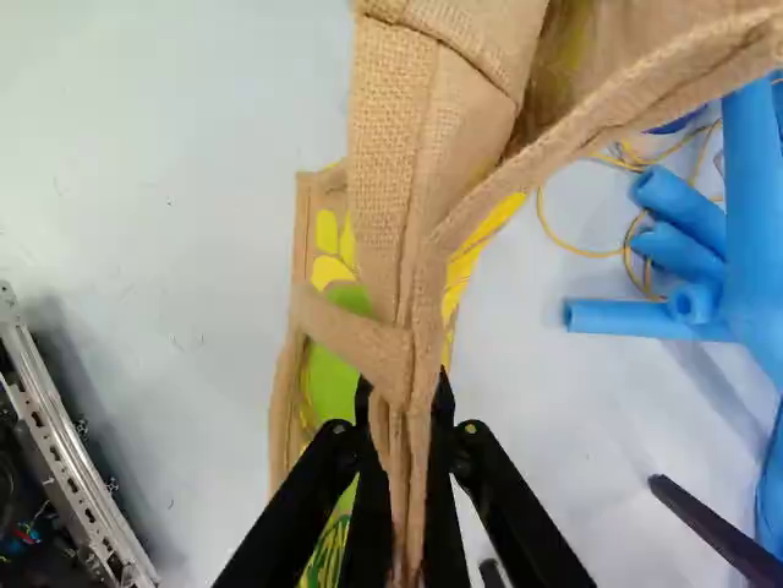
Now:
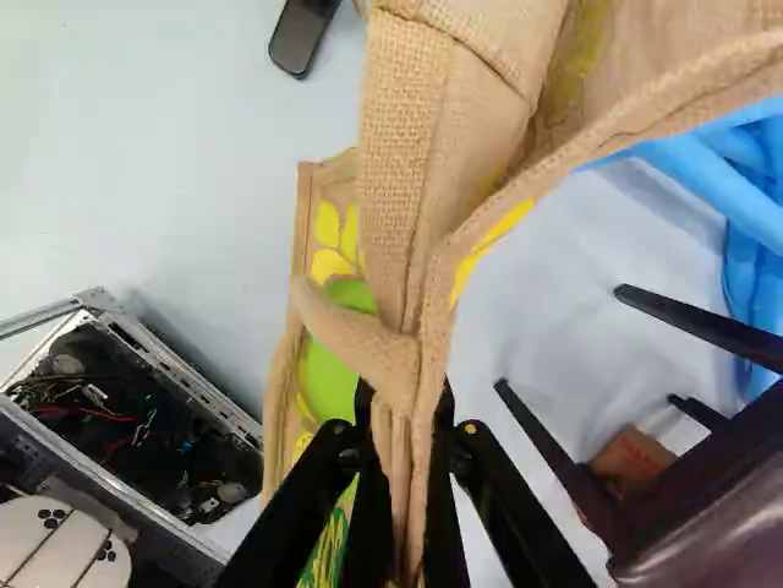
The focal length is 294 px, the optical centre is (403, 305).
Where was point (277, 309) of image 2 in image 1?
[232, 382]
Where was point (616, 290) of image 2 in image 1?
[651, 479]
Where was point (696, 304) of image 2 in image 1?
[726, 515]
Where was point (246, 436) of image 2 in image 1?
[109, 558]
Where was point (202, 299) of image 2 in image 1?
[138, 339]
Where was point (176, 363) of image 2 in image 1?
[54, 417]
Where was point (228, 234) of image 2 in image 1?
[210, 271]
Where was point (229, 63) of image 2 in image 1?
[298, 91]
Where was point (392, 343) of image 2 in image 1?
moved
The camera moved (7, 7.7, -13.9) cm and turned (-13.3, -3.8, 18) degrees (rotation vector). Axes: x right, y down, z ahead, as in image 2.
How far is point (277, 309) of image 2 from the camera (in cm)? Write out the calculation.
Match in image 1: (232, 382)
Lens distortion: small
With the camera's turn undone = (232, 382) rotated by (13.3, 3.8, -18) degrees = (284, 354)
Disparity in y = 354 - 309 = 45 px
Pixels from centre = 354 - 305 = 49 px
Depth = (focal length * move down - pixels from centre * move ahead) / disparity = (294 * 7.7 - 49 * (-13.9)) / 45 = (2263.8 - (-681.1)) / 45 = 2944.9 / 45 = 65.4 cm
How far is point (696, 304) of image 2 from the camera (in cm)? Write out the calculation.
Match in image 1: (726, 515)
Lens distortion: too large to triangulate
Estimated depth ~ 77.6 cm
